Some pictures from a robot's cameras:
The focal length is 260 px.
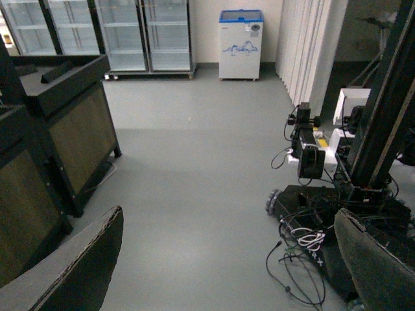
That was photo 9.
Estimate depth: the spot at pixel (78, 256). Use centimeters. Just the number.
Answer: 7.2
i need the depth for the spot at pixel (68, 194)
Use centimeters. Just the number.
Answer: 126.5
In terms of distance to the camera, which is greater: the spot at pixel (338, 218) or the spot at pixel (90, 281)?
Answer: spot at pixel (338, 218)
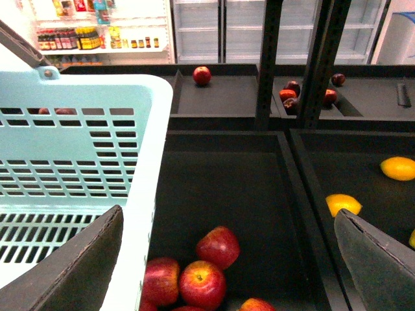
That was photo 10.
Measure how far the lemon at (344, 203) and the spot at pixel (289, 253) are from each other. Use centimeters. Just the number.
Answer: 18.6
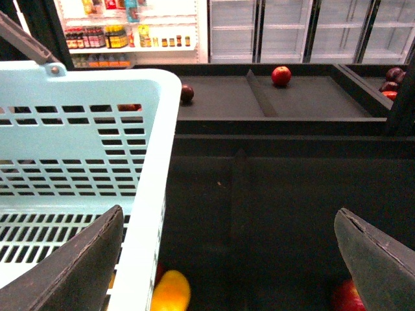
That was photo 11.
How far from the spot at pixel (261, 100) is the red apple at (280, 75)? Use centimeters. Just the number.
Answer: 25.7
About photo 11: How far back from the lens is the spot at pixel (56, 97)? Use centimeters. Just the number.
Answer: 26.7
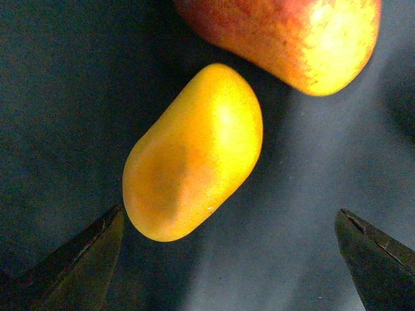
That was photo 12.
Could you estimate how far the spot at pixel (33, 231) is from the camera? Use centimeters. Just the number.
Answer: 28.7
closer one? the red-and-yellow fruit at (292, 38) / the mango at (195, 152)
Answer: red-and-yellow fruit
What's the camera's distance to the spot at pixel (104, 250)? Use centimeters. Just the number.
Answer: 8.3
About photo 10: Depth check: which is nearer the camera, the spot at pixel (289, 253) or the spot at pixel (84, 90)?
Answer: spot at pixel (84, 90)
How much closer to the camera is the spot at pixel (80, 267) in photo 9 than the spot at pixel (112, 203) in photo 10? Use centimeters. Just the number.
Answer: 30.5
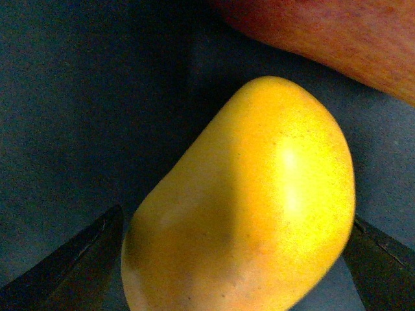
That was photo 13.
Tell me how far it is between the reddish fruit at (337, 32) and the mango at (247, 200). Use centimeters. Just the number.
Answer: 4.7
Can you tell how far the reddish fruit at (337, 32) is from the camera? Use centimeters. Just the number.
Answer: 6.1
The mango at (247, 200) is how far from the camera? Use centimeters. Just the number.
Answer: 6.9
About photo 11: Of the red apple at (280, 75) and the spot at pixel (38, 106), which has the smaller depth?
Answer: spot at pixel (38, 106)
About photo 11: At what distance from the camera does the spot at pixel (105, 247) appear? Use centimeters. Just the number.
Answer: 8.5
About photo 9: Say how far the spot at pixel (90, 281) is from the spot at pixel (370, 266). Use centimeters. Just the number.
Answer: 8.8
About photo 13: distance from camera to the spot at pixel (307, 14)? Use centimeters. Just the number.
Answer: 6.0
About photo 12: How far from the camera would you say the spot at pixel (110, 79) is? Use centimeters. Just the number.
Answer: 19.3
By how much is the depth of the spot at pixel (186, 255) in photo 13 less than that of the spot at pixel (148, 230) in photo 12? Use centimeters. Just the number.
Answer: 7.8
